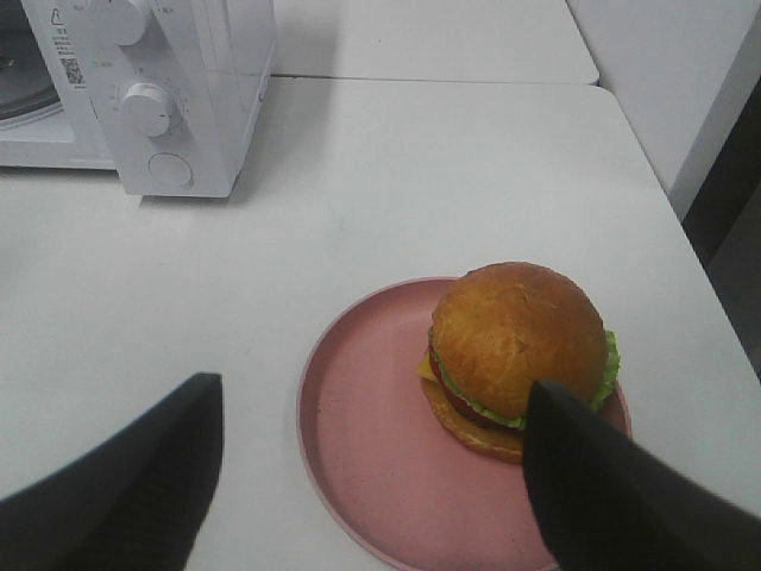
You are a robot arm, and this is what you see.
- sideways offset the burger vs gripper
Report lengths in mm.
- 76 millimeters to the right
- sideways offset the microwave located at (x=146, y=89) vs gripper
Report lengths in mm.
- 165 millimeters to the left
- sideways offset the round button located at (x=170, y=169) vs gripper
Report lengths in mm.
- 169 millimeters to the left
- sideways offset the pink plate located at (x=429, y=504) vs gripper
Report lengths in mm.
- 32 millimeters to the right
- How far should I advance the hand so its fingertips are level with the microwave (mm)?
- about 361 millimeters
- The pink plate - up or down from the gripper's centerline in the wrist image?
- down
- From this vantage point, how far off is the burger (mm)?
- about 323 millimeters
